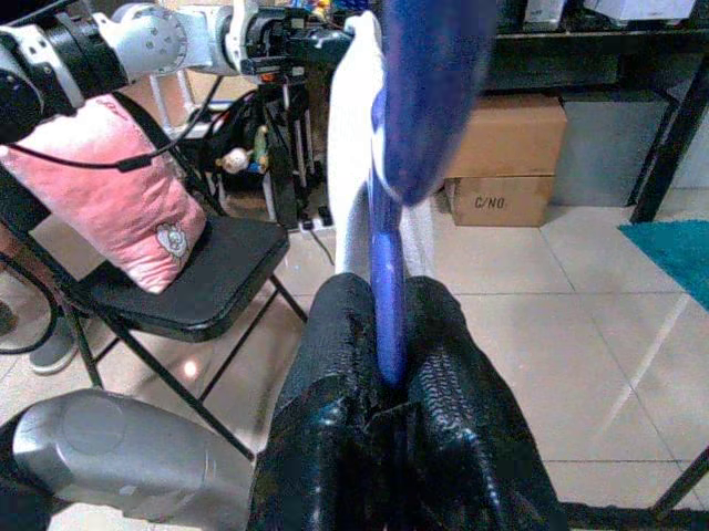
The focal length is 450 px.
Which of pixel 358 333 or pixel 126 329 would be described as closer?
pixel 358 333

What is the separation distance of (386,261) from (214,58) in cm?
44.6

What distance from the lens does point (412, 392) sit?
0.210 feet

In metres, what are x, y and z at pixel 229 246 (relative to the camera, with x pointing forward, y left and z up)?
(1.010, 0.287, 0.031)

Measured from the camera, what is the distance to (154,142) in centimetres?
99.4

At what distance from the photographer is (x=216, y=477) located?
17.59 inches

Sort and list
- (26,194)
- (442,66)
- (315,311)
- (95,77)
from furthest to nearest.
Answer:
(26,194)
(95,77)
(315,311)
(442,66)

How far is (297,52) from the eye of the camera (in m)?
0.410

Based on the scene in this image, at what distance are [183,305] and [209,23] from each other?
599 mm

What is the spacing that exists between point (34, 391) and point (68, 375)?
0.273ft

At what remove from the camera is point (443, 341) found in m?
0.069

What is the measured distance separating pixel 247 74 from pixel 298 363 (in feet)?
1.360

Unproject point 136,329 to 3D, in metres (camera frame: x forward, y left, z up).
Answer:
(0.904, 0.448, -0.142)

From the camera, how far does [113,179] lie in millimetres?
836

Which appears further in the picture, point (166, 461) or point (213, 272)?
point (213, 272)

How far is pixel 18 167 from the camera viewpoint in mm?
743

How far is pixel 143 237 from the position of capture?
35.22 inches
